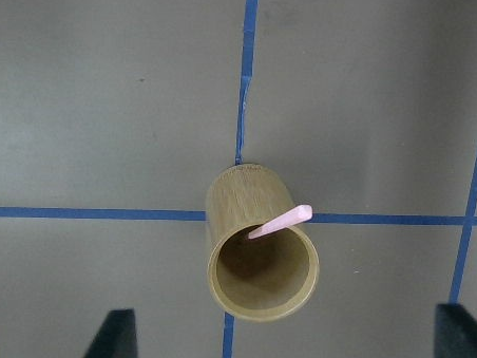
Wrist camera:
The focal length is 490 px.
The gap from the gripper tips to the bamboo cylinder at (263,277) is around 25.9cm.
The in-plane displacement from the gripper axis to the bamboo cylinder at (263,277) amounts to 0.2cm right and 8.5cm down.
